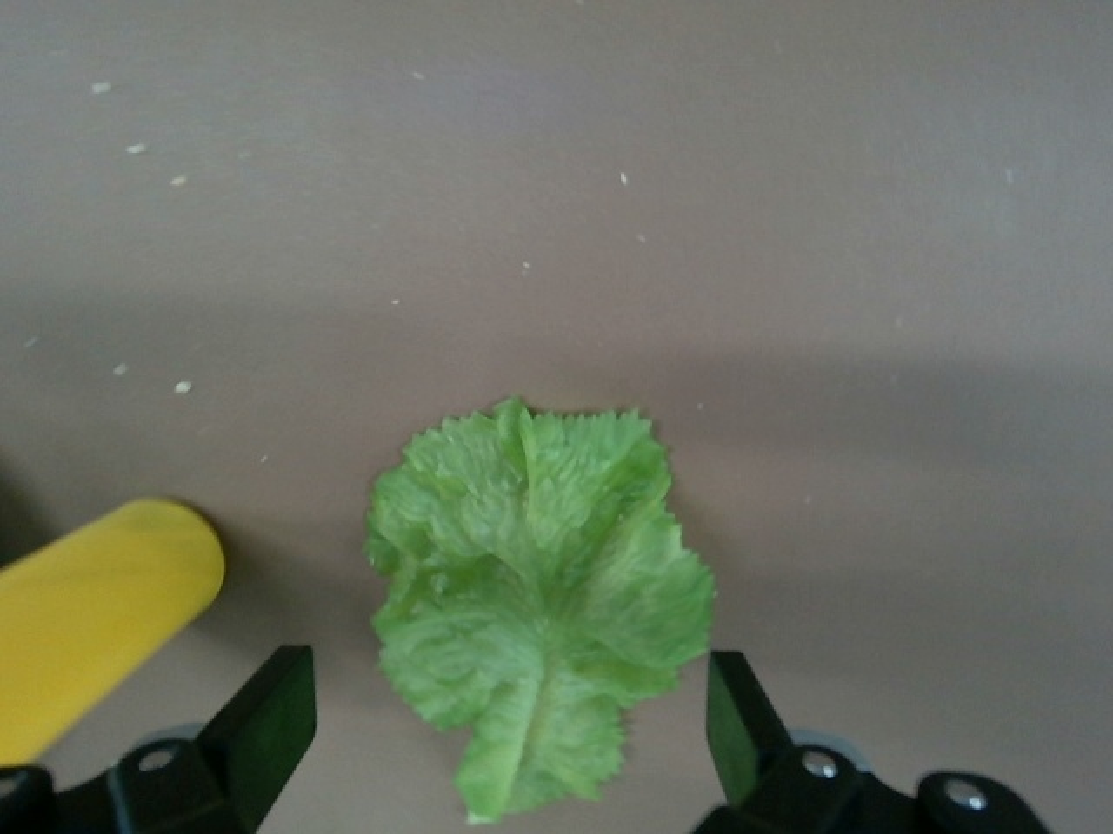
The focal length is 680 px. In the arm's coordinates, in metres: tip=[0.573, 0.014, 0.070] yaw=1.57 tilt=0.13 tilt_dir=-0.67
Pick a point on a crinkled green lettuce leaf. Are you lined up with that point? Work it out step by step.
Crinkled green lettuce leaf: at (546, 607)
Where the gripper would land: (540, 561)
Gap right in the picture ≈ 0.002 m
Gap up in the picture ≈ -0.017 m
Picture right, in the arm's axes = (cos(yaw), sin(yaw)) = (cos(1.57), sin(1.57)) = (0.001, 1.000)
Picture up, in the arm's axes = (-sin(yaw), cos(yaw)) = (-1.000, 0.001)
Move = gap right · picture right + gap up · picture up = 0.002 · (0.001, 1.000) + (-0.017) · (-1.000, 0.001) = (0.017, 0.002) m
New position = tip + move = (0.573, 0.014) + (0.017, 0.002) = (0.590, 0.016) m
Length of the move = √(0.017² + 0.002²) = 0.017 m
Lined up (within 0.02 m)? 0.017 < 0.02, so yes
